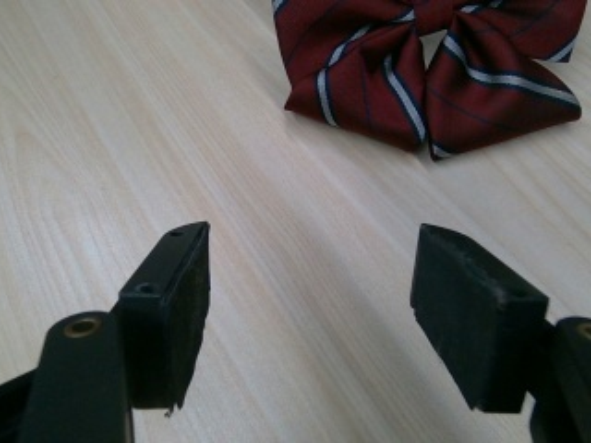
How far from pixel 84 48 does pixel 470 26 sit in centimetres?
20.5

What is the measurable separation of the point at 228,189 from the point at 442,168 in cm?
10.0

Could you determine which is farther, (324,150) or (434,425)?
(324,150)

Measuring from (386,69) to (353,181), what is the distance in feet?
0.171

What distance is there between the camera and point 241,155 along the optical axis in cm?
19.7

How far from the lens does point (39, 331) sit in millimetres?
178

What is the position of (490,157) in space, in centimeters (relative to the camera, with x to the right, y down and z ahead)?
(8.9, -2.9, 18.8)

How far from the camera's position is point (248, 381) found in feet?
0.542

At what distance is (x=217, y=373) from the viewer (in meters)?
0.167

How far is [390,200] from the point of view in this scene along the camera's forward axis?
18.5 cm

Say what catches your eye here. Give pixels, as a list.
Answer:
- red striped bow tie (434, 71)

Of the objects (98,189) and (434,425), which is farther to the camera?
(98,189)

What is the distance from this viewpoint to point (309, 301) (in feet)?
0.569

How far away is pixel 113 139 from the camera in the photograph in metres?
0.206

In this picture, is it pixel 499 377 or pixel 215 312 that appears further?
pixel 215 312

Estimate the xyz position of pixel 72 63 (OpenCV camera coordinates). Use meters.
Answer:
(-0.129, -0.092, 0.224)

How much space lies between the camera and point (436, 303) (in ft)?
0.307

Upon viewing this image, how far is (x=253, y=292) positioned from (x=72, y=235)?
3.76 inches
